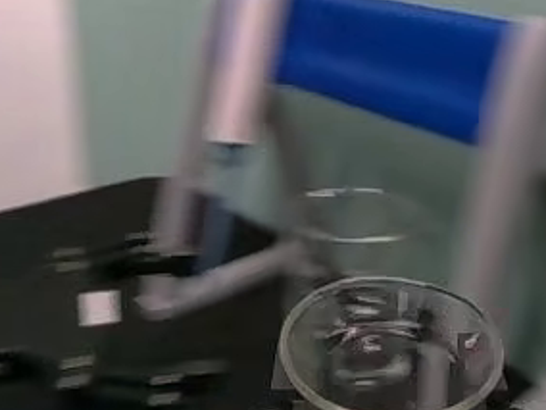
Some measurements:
<question>Tell me the depth offset from pixel (352, 77) to pixel (154, 362). Answer in a sentence.</question>
<answer>Behind pixel (352, 77), at a greater camera distance, sits pixel (154, 362), by 0.112 m.</answer>
<question>Which is closer to where the photo was taken from, pixel (539, 407) or pixel (520, 214)? Answer in a sentence.</question>
<answer>The nearer to the camera, of pixel (539, 407) and pixel (520, 214), is pixel (520, 214).</answer>
<question>Tell me the distance between the camera and pixel (502, 203). Answer in a sentence.</question>
<answer>From the viewpoint of this photo, pixel (502, 203) is 0.380 m away.</answer>
<question>Find the distance between pixel (470, 278) and the camera. Answer in a sentence.</question>
<answer>From where the picture was taken, pixel (470, 278) is about 0.396 m away.</answer>
<question>How far back from the lens is pixel (91, 87)? Answer in a sentence.</question>
<answer>The camera sees pixel (91, 87) at a depth of 1.082 m.</answer>
